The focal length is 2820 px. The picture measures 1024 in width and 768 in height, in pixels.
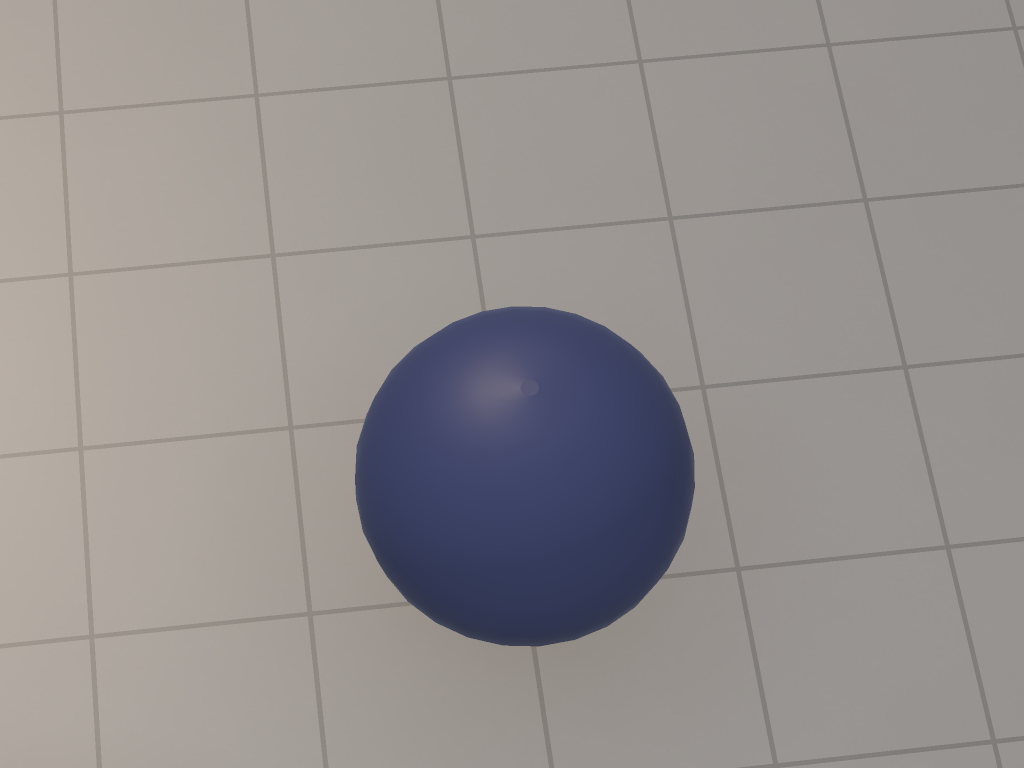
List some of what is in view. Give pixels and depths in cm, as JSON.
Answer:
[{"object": "ball", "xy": [524, 476], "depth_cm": 44.3}]

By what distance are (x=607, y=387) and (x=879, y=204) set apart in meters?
0.11

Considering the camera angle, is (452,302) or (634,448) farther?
(452,302)

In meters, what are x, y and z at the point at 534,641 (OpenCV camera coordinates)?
(0.004, 0.042, 0.463)

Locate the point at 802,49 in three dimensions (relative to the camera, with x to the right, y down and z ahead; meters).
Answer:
(0.057, -0.066, 0.556)

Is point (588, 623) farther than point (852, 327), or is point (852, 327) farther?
point (852, 327)

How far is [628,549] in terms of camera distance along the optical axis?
0.45m

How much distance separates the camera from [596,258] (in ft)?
1.74

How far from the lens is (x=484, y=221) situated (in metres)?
0.53

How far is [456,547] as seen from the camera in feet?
1.47

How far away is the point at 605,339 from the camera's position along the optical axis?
46.1 cm

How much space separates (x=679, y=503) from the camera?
0.46 m

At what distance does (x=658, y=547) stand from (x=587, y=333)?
37 millimetres

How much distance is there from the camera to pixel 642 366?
0.46 metres

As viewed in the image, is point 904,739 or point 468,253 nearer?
point 904,739

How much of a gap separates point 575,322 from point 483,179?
0.271ft

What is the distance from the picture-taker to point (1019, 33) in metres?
0.56

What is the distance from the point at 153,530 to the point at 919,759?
0.455 feet
